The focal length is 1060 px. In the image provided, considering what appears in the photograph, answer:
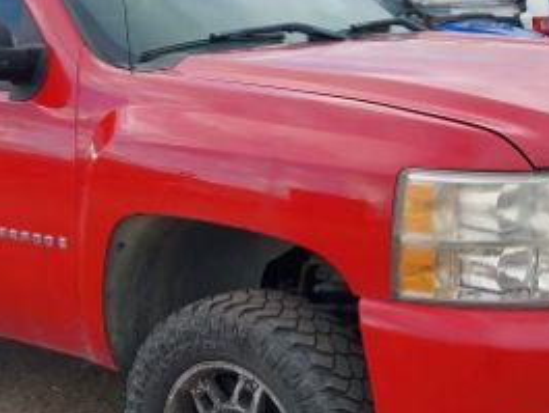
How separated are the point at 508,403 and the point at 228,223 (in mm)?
805

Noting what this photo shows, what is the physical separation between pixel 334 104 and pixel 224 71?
43cm

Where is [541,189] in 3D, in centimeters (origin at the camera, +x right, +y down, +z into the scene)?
(58, -3, 236)

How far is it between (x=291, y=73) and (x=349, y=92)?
9.6 inches

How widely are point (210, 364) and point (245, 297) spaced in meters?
0.20

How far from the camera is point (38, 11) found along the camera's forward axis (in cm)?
320

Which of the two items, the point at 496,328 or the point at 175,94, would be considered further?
the point at 175,94

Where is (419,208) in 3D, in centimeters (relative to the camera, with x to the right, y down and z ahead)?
(32, 1, 237)

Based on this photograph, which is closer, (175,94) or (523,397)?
(523,397)

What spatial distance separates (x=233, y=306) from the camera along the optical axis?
9.01 feet

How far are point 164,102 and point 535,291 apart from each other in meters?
1.08

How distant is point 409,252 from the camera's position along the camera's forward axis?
7.80ft

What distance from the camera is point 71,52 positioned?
3.08 m

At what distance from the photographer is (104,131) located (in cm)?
294

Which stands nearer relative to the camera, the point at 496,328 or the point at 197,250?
the point at 496,328

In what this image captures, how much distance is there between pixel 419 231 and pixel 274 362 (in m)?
0.51

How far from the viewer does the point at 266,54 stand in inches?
121

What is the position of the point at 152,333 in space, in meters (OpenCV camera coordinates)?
(-0.35, 0.36, 2.96)

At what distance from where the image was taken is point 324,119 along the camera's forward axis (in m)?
2.53

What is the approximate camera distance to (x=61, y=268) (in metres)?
3.10

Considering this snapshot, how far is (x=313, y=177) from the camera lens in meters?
2.49
